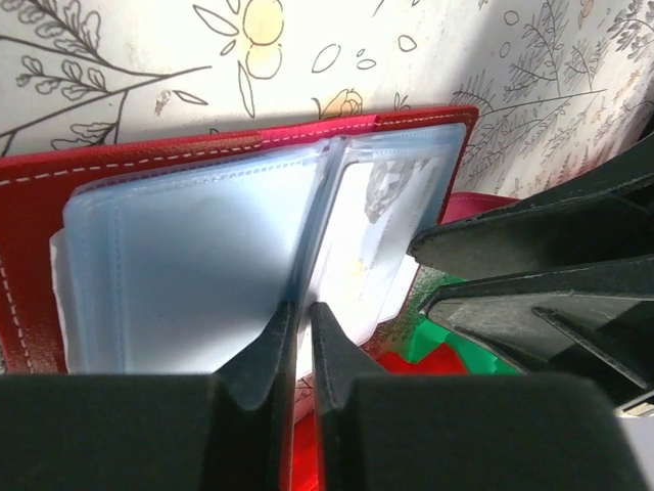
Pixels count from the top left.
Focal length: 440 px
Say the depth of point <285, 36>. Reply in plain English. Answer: Roughly 9.8 cm.
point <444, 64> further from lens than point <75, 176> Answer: Yep
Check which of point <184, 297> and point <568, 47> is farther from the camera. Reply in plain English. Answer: Point <568, 47> is further.
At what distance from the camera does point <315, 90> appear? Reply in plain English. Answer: About 11.2 cm.
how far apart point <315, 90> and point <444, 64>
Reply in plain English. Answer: About 5.5 cm.
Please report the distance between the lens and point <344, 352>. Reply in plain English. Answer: The depth is 9.6 cm.
